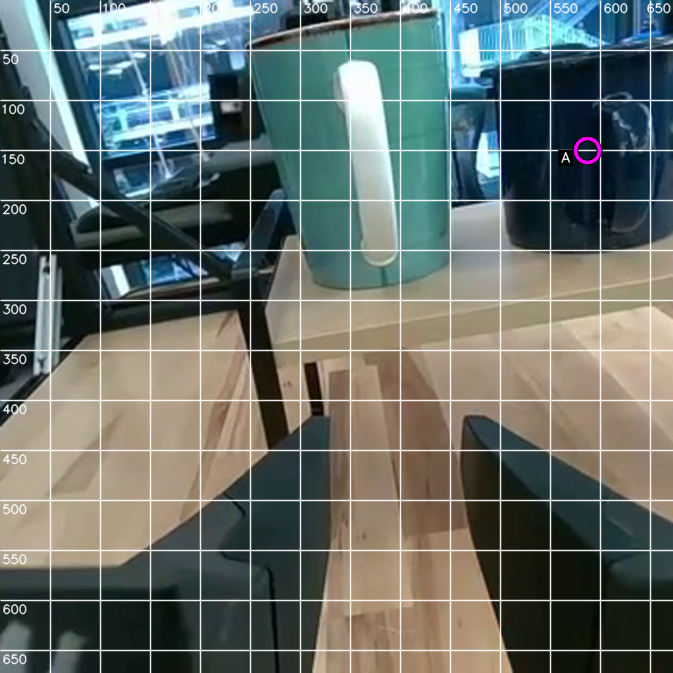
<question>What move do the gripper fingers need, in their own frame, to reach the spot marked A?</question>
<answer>To land the fingertips on the spot marked A, translate the gripper 95 mm to the right, 40 mm up and 183 mm forward.</answer>
